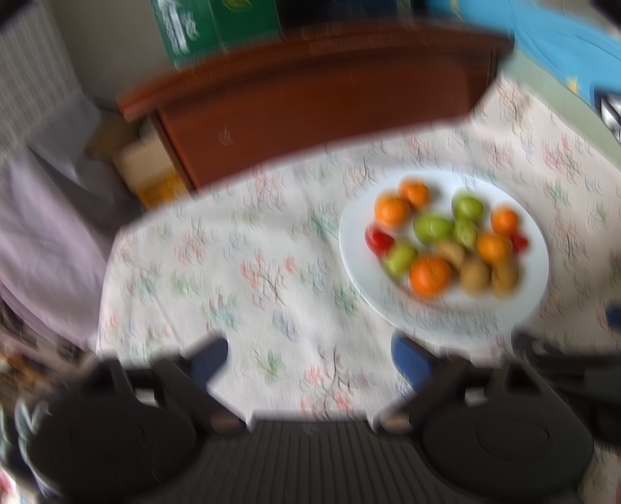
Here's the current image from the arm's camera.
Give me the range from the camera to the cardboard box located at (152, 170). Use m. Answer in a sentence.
I'd estimate 0.419 m.
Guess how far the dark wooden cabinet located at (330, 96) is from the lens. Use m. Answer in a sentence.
I'd estimate 0.290 m.
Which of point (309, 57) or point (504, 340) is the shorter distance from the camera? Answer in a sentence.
It's point (504, 340).
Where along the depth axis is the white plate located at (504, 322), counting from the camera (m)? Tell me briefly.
About 0.187 m from the camera.
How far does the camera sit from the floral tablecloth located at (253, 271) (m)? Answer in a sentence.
Its depth is about 0.273 m.
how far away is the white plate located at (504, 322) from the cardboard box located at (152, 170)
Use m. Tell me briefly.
approx 0.524 m
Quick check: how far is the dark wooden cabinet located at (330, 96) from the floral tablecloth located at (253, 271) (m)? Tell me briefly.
Around 0.215 m.
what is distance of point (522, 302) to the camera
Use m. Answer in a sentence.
It's roughly 0.193 m from the lens.
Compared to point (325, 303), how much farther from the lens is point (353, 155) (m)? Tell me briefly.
Close to 0.097 m.
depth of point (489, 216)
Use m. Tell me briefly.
Estimated at 0.256 m.
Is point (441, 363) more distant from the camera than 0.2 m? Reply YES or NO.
NO
